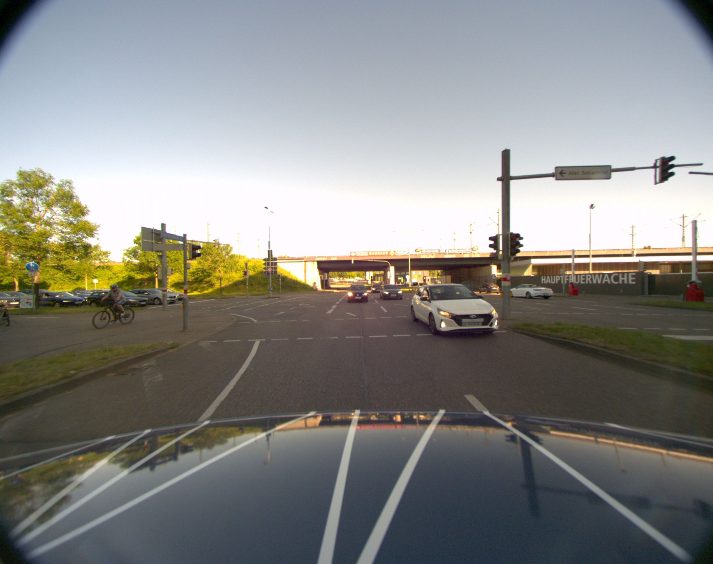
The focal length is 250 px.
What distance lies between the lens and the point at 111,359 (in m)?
5.56

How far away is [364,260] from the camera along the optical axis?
5313 centimetres

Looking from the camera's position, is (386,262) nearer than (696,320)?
No

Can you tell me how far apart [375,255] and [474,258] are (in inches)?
789

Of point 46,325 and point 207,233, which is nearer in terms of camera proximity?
point 46,325

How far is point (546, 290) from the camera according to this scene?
22252 mm

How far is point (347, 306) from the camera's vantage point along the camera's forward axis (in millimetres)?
17820

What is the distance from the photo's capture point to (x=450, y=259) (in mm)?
50952

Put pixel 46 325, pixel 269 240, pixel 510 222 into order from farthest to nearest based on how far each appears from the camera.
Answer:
1. pixel 269 240
2. pixel 46 325
3. pixel 510 222

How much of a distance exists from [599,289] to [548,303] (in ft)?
55.1

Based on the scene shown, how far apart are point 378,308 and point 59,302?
27090mm

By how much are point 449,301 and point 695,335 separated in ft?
20.9

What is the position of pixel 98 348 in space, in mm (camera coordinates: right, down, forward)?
(-7265, 1779, 7008)

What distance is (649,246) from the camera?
4463cm

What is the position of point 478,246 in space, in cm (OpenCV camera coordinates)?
(2316, -728, 4800)

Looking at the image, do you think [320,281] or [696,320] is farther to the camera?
[320,281]

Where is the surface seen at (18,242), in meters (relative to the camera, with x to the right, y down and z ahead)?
(-23.14, -2.86, 17.08)

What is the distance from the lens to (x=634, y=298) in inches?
844

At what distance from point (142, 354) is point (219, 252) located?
34.9 metres

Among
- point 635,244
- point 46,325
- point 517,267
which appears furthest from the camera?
point 635,244

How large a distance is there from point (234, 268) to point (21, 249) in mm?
24039

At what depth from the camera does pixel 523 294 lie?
81.1 ft

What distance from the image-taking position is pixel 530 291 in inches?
934
